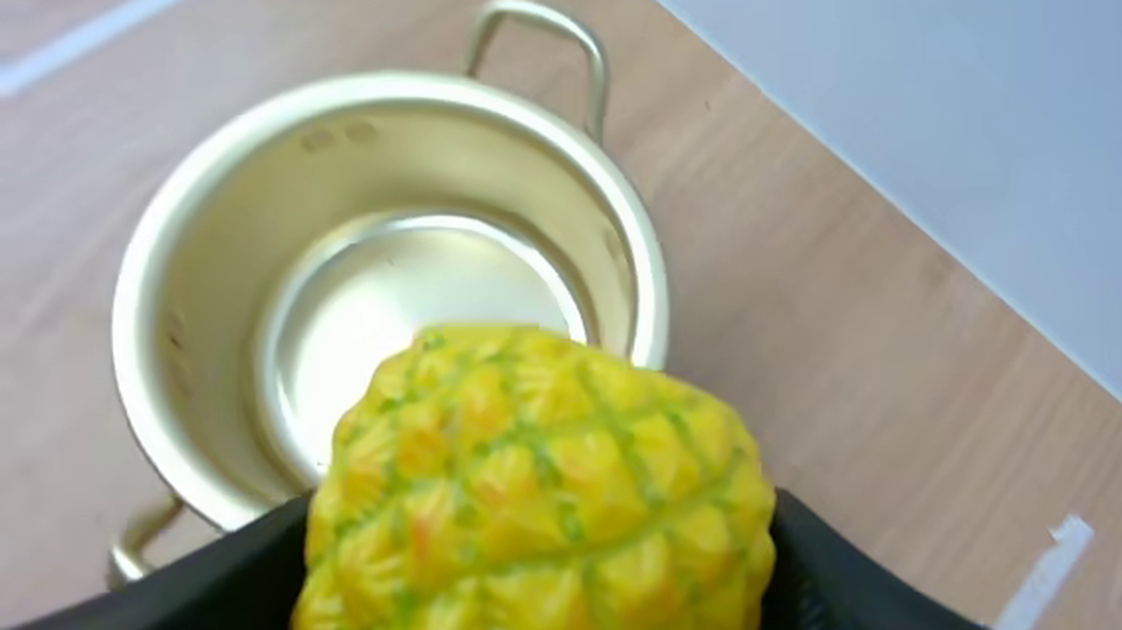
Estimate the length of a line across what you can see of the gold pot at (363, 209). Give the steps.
True span ≈ 16.2 cm
Opposite edges: (116, 370), (615, 167)
Span in pixels = √((615 - 116)² + (370 - 167)²) = 539 px
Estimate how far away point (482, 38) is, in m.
0.27
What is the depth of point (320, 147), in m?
0.27
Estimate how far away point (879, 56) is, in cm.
31.5
